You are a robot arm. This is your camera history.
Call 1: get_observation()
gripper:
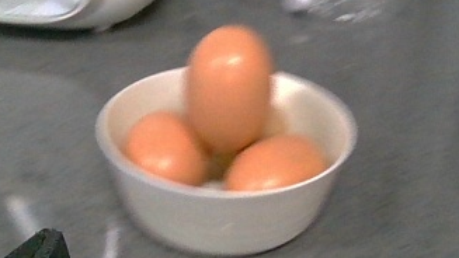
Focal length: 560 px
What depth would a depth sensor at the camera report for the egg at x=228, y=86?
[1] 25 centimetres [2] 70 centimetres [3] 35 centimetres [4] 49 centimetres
1
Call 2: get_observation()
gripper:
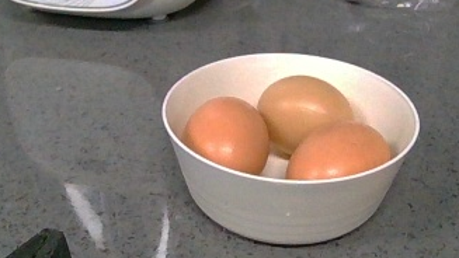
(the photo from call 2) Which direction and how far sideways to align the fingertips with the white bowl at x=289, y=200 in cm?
right by 1 centimetre
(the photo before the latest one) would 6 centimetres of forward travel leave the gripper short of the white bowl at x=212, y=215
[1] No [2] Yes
2
